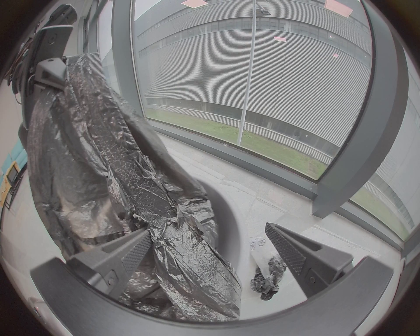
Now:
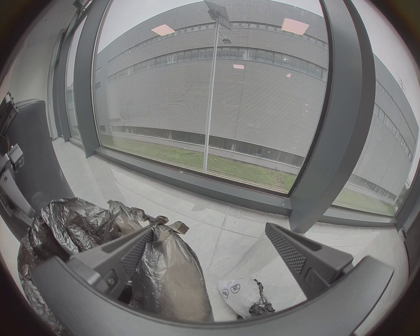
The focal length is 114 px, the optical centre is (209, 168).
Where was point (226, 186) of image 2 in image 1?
[264, 163]
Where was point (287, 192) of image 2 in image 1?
[316, 179]
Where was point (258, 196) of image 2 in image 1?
[291, 176]
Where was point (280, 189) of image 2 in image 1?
[311, 175]
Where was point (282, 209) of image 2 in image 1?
[309, 192]
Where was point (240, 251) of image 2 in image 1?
[268, 218]
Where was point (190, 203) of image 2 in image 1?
[232, 173]
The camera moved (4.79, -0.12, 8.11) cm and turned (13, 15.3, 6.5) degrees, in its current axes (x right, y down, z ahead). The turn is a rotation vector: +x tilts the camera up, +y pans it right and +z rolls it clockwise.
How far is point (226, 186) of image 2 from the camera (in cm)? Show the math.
Match in image 1: (264, 163)
Lens distortion: small
Without the rotation = (264, 163) rotated by (-13, -15.3, -6.5) degrees = (231, 184)
Disparity in x = 231 - 226 = 5 px, too small to triangulate
Depth by eye ~ 47.1 cm
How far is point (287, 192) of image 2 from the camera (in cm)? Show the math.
Match in image 1: (316, 179)
Lens distortion: too large to triangulate
Depth by eye ~ 43.4 cm
